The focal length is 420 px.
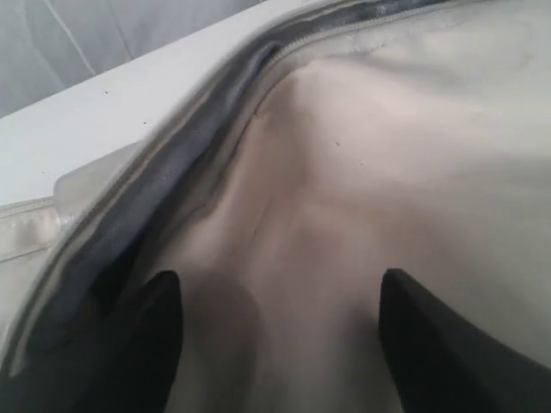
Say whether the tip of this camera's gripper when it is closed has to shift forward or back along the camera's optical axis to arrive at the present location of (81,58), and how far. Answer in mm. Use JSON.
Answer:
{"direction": "forward", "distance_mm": 345}

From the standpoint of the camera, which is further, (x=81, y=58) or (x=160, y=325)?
(x=81, y=58)

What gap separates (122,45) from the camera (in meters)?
0.477

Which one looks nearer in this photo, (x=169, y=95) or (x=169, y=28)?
(x=169, y=95)

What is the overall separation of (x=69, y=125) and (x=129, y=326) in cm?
34.2

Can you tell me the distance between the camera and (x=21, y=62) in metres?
0.436

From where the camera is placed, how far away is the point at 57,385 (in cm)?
6.6

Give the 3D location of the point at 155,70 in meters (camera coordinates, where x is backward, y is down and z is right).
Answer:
(-0.413, -0.113, -0.115)

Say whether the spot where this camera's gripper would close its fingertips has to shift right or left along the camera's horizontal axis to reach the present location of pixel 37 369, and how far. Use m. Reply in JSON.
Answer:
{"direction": "left", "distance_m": 0.041}

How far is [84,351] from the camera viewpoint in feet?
0.253

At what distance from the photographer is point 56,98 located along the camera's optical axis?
1.329ft

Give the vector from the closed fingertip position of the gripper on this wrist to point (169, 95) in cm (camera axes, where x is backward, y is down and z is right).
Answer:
(-27.0, -11.6, -9.8)

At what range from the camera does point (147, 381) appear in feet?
0.302

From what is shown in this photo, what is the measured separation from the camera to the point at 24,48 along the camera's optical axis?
16.90 inches

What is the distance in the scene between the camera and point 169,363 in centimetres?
10.7

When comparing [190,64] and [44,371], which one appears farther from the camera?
[190,64]

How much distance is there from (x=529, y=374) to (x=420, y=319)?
0.024 m

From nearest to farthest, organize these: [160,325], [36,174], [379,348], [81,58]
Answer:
[160,325]
[379,348]
[36,174]
[81,58]

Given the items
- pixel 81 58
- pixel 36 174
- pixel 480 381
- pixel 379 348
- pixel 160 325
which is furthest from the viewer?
pixel 81 58

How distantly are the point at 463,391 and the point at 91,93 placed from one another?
0.407 metres

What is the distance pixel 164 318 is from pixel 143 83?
0.342 m

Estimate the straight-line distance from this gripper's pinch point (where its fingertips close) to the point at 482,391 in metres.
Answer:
0.062

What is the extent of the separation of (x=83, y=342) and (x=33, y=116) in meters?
0.375

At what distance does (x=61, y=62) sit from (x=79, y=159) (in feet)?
0.538

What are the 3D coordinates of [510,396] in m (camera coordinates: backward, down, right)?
(-0.062, 0.030, 0.034)

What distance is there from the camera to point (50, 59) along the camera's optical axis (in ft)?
1.472

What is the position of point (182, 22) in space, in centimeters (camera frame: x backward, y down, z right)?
(-49.4, -19.1, -10.7)
